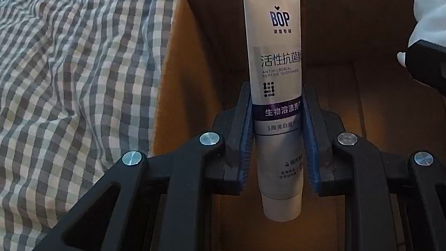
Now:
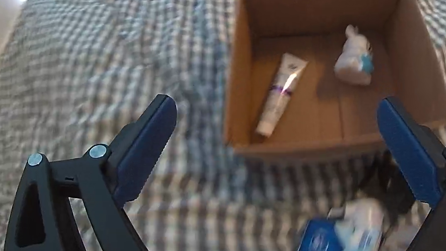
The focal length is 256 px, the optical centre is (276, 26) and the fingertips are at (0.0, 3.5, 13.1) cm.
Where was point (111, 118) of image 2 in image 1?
[16, 204]
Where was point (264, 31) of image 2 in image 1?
[239, 60]
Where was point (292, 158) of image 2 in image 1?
out of view
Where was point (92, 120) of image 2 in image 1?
out of view
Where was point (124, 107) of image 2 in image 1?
[31, 190]
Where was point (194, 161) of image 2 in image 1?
out of view
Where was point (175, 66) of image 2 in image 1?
[101, 122]
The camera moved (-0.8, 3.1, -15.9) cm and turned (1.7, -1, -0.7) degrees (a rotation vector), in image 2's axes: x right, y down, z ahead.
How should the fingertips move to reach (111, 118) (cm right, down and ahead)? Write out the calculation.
Match in image 1: (16, 204)
Lens distortion: too large to triangulate
Estimated depth ≈ 23.1 cm
Right of the camera ≈ -18.7 cm
Down from the camera ≈ 10.4 cm
From the fingertips = (right, down, depth) − fingertips = (-18.7, 10.4, 23.1) − (0.0, 3.5, 13.1) = (-18.7, 6.9, 10.0) cm
Between the fingers? no
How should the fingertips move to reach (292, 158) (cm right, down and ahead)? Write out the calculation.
Match in image 1: out of view, so can't triangulate
Estimated depth ≈ 21.9 cm
Right of the camera ≈ 1.5 cm
Down from the camera ≈ 12.5 cm
From the fingertips = (right, down, depth) − fingertips = (1.5, 12.5, 21.9) − (0.0, 3.5, 13.1) = (1.5, 9.0, 8.8) cm
Between the fingers? no
